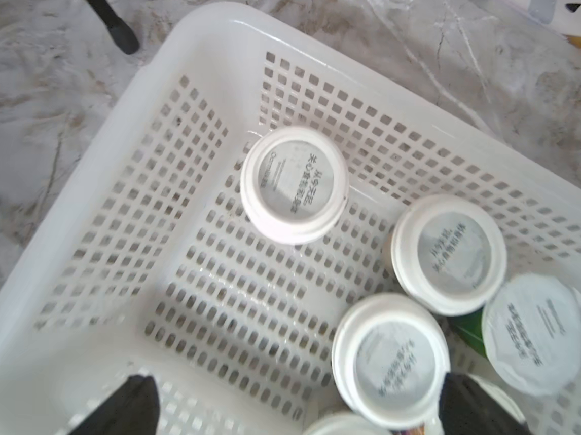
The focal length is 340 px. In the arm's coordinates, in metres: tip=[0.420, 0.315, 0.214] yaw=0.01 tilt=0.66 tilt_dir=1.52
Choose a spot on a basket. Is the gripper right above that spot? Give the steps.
Basket: at (210, 28)
Spot straight below the gripper: (293, 312)
Gap right in the picture ≈ -0.052 m
Gap up in the picture ≈ 0.165 m
Picture right, in the arm's axes = (cos(yaw), sin(yaw)) = (cos(0.01), sin(0.01)) = (1.000, 0.010)
Picture up, in the arm's axes = (-sin(yaw), cos(yaw)) = (-0.010, 1.000)
Move = gap right * picture right + gap up * picture up = -0.052 * (1.000, 0.010) + 0.165 * (-0.010, 1.000) = (-0.054, 0.164) m
New position = tip + move = (0.420, 0.315) + (-0.054, 0.164) = (0.366, 0.479) m
Length of the move = sqrt((-0.054)^2 + 0.164^2) = 0.173 m
Lined up (within 0.02 m)? 0.173 >= 0.02, so no
